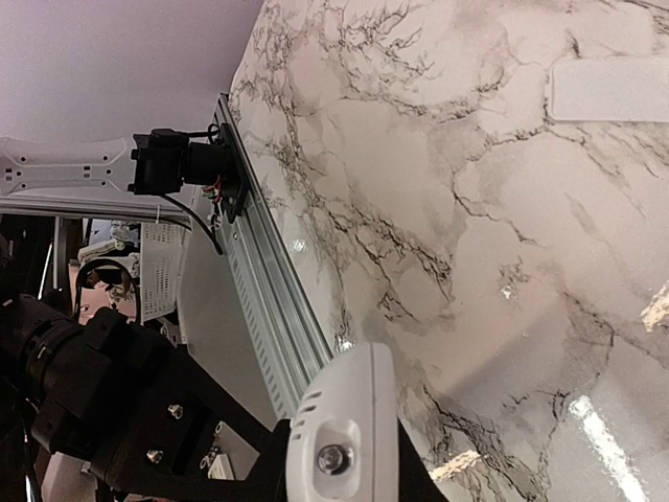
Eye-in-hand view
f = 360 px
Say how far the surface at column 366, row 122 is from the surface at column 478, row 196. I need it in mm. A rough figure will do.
I get 111 millimeters.
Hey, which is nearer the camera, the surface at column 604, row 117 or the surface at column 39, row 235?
The surface at column 604, row 117 is the nearer one.
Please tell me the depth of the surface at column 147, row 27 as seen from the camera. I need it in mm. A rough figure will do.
It's 488 millimeters away.
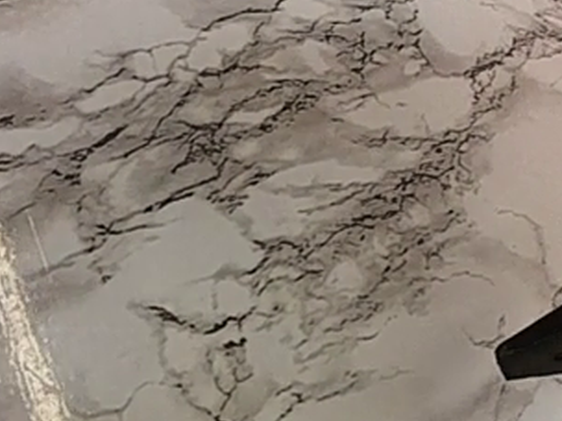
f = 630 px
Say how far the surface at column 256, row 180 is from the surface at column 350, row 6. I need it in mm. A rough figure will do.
I get 106 millimeters.
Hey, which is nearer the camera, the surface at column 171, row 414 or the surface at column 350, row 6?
The surface at column 171, row 414 is the nearer one.
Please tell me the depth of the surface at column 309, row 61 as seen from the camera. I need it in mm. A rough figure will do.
It's 237 millimeters away.
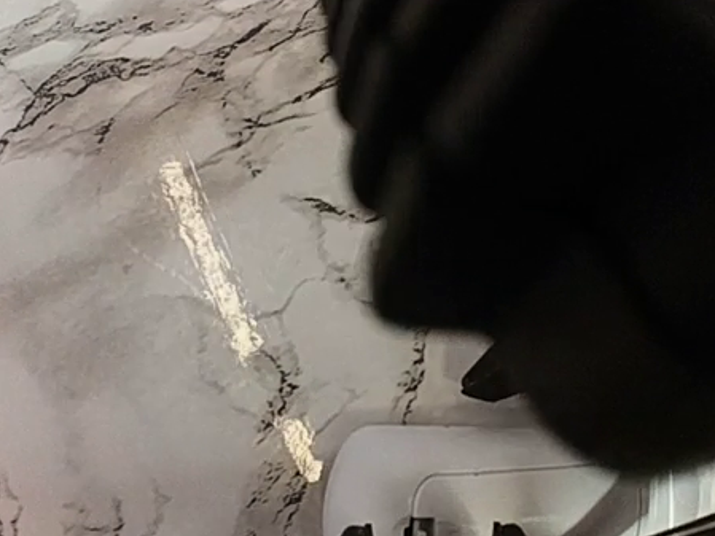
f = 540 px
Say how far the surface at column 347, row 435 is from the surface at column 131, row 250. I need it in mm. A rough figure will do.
I get 70 millimeters.
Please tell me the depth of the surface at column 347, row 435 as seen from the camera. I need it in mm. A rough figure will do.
It's 126 millimeters away.
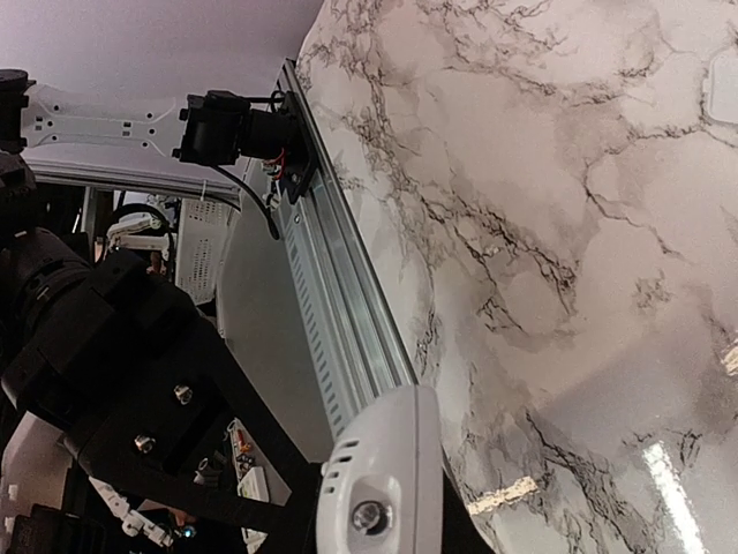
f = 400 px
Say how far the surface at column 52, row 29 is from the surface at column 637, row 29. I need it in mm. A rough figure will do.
I get 728 millimeters.
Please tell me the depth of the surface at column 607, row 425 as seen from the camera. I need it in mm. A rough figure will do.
It's 132 millimeters away.
